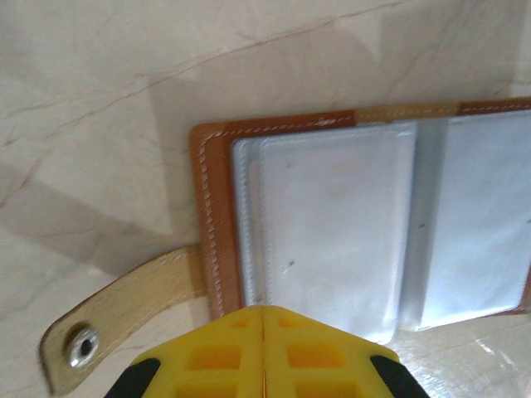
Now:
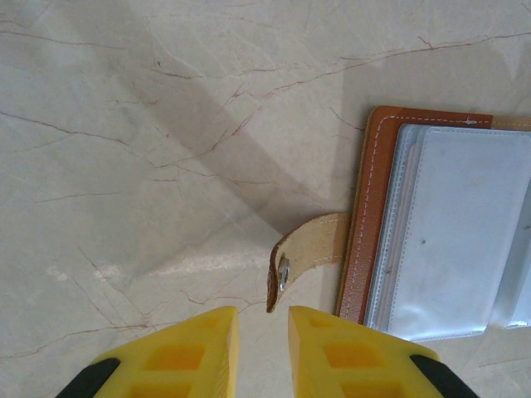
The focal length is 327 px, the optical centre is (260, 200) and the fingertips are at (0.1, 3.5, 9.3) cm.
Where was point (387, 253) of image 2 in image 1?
[253, 281]
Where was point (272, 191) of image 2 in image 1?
[97, 238]
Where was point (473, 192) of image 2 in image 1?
[340, 202]
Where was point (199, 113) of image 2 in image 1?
out of view
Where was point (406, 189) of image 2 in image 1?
[256, 212]
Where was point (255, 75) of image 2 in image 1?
[28, 115]
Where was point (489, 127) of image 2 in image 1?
[353, 123]
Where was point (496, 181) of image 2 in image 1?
[366, 185]
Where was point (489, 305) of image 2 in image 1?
[392, 311]
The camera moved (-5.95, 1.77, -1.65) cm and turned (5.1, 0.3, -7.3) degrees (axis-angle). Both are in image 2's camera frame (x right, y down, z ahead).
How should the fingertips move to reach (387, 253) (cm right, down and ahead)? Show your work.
In image 1: (253, 281)
Lens distortion: small
With the camera's turn undone = (253, 281) rotated by (-5.1, -0.3, 7.3) degrees = (239, 311)
Shift in x = 239 - 387 = -148 px
Pixels from centre = 239 - 260 = -21 px
Depth = (focal length · move right - pixels from centre · move ahead) / shift = (327 · (-5.95) - (-21) · (-1.65)) / (-148) = (-1945.65 - 34.65) / (-148) = -1980.3 / (-148) = 13.4 cm
Right of the camera = (x - centre x) · depth / focal length = (387 - 260) · 13.4 / 327 = 5.2 cm
Down from the camera = (y - centre y) · depth / focal length = (253 - 200) · 13.4 / 327 = 2.2 cm
From the fingertips = (right, down, depth) - fingertips = (5.2, 2.2, 13.4) - (0.1, 3.5, 9.3) = (5.1, -1.3, 4.1) cm
Would closing now pinch that exact spot? no
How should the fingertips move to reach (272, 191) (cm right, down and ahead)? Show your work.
In image 1: (97, 238)
Lens distortion: small
With the camera's turn undone = (97, 238) rotated by (-5.1, -0.3, 7.3) degrees = (88, 246)
Shift in x = 88 - 272 = -184 px
Pixels from centre = 88 - 260 = -172 px
Depth = (focal length · move right - pixels from centre · move ahead) / shift = (327 · (-5.95) - (-172) · (-1.65)) / (-184) = (-1945.65 - 283.8) / (-184) = -2229.45 / (-184) = 12.1 cm
Right of the camera = (x - centre x) · depth / focal length = (272 - 260) · 12.1 / 327 = 0.4 cm
Down from the camera = (y - centre y) · depth / focal length = (191 - 200) · 12.1 / 327 = -0.3 cm
From the fingertips = (right, down, depth) - fingertips = (0.4, -0.3, 12.1) - (0.1, 3.5, 9.3) = (0.3, -3.8, 2.8) cm
Would closing now pinch that exact spot? no
